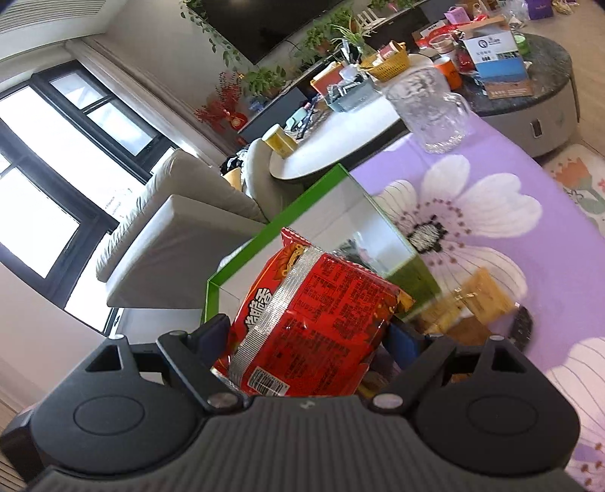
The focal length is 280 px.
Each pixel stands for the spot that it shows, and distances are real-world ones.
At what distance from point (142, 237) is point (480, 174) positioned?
2.488ft

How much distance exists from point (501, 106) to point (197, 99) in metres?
2.392

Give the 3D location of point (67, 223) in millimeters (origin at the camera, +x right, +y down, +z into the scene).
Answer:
(-1269, -142, 1091)

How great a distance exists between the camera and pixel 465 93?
65.2 cm

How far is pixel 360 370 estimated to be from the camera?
0.105 meters

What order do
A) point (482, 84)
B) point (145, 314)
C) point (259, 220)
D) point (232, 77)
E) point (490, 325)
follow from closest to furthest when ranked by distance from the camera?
1. point (490, 325)
2. point (482, 84)
3. point (259, 220)
4. point (145, 314)
5. point (232, 77)

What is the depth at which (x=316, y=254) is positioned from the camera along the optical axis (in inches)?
4.67

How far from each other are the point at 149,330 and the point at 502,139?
1.433 meters

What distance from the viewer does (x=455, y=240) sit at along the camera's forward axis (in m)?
0.257

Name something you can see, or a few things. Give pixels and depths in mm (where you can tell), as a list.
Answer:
- glass jug [431,110]
- noodle packet [310,321]: 111 mm

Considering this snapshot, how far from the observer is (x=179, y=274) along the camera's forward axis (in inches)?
31.94

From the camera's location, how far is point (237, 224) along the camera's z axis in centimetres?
78.6

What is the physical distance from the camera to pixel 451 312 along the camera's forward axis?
0.211 metres

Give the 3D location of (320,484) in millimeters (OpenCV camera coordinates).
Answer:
(2, 38, 33)

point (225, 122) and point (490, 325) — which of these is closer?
point (490, 325)

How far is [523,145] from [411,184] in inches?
22.26

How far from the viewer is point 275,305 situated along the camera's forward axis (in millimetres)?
116

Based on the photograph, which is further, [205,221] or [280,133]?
[280,133]
